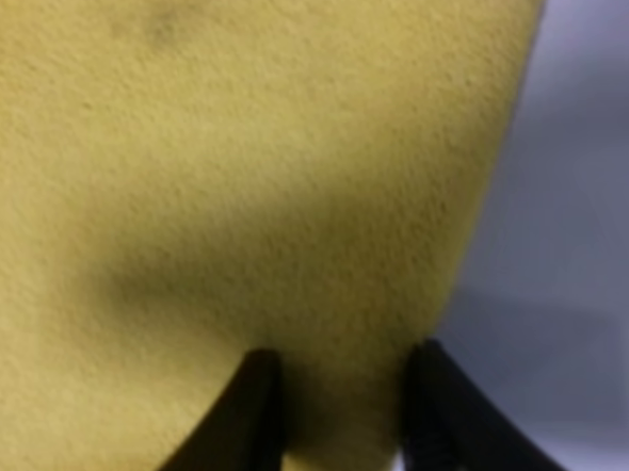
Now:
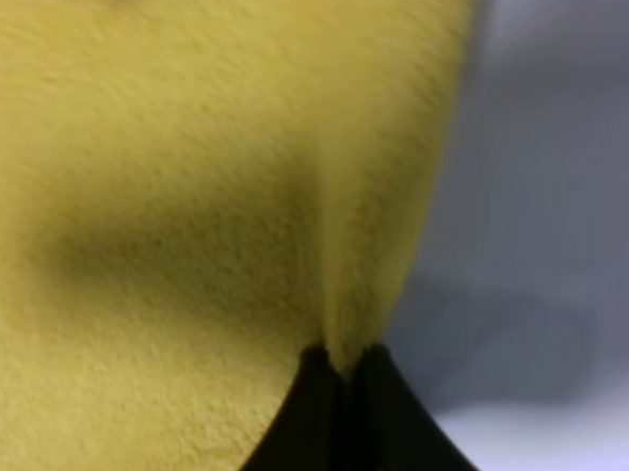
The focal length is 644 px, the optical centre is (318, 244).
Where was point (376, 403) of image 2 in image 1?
on the gripper
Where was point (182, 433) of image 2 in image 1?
out of view
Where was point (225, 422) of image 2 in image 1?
out of view
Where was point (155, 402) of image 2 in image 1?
out of view
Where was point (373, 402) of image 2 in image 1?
on the gripper
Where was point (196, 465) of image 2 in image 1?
out of view
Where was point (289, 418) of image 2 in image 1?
on the gripper
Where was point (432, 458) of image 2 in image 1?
on the gripper
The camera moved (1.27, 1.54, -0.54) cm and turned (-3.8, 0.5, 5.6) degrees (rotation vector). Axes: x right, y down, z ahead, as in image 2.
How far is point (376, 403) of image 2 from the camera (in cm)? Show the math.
Same point in image 1: it moves with the camera, so can't triangulate
Depth ≈ 10.3 cm
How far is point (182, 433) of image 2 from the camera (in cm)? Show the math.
Same point in image 1: out of view, so can't triangulate
Depth ≈ 11.7 cm
